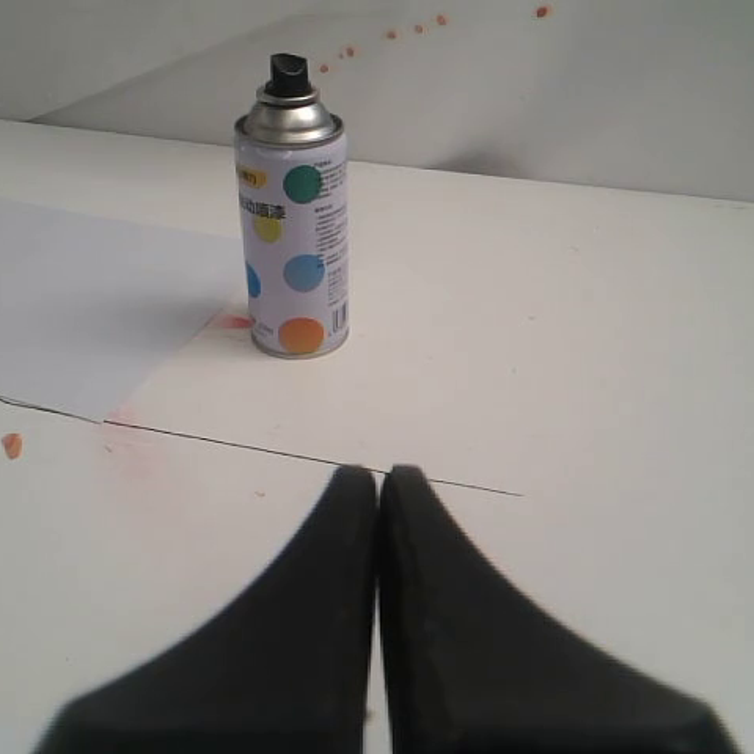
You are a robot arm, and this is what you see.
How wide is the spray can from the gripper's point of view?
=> around 5.7 cm
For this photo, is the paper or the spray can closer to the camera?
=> the spray can
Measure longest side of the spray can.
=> around 16.8 cm
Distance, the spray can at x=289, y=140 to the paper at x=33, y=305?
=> around 22.9 cm
